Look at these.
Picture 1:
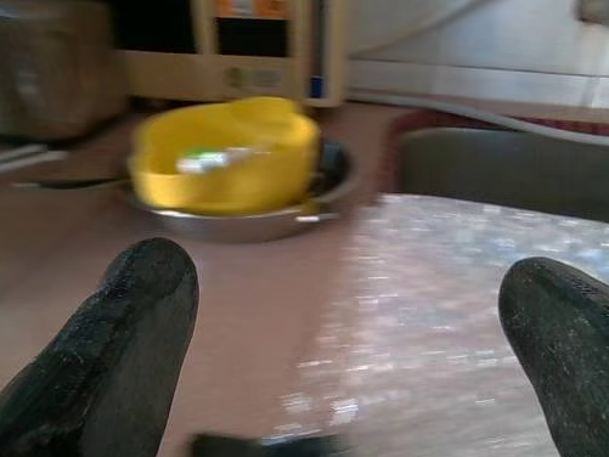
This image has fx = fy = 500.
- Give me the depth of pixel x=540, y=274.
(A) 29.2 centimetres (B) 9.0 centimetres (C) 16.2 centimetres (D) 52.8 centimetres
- (B) 9.0 centimetres
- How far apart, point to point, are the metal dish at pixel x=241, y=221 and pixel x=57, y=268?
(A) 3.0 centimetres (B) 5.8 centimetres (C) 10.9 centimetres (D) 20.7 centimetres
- (C) 10.9 centimetres
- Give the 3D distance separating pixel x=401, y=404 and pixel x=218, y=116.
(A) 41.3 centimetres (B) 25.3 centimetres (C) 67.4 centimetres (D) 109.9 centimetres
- (B) 25.3 centimetres
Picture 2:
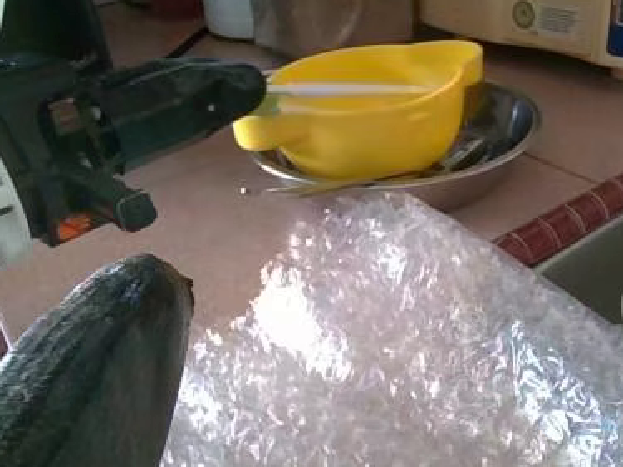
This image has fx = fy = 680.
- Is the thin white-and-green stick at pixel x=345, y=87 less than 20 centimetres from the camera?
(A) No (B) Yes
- (A) No
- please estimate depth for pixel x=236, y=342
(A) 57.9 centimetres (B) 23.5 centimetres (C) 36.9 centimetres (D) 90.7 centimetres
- (B) 23.5 centimetres
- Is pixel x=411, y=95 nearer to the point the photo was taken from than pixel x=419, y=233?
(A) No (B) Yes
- (A) No
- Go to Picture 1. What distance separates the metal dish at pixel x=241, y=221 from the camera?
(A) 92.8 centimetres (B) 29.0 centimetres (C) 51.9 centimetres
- (B) 29.0 centimetres
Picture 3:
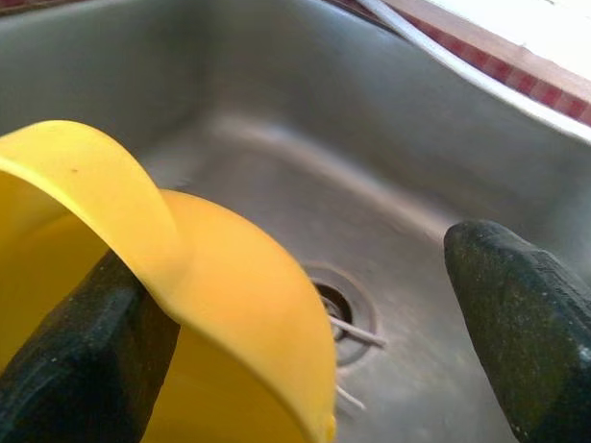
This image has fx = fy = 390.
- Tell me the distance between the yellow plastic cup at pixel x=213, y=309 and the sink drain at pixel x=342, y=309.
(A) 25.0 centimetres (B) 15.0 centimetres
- (A) 25.0 centimetres
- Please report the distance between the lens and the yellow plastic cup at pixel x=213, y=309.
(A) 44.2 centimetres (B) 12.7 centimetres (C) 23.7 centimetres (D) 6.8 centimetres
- (D) 6.8 centimetres
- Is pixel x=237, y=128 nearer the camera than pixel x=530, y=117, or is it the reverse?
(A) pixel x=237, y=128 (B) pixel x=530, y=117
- (B) pixel x=530, y=117
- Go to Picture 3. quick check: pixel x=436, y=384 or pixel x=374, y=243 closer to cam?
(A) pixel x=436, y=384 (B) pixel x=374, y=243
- (A) pixel x=436, y=384
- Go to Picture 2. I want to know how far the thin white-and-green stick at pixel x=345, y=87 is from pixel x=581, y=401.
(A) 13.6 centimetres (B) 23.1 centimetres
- (B) 23.1 centimetres
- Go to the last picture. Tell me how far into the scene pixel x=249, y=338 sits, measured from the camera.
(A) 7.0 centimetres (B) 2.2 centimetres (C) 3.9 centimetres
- (A) 7.0 centimetres
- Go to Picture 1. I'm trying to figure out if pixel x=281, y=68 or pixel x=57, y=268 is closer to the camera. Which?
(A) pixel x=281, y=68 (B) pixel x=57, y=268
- (B) pixel x=57, y=268
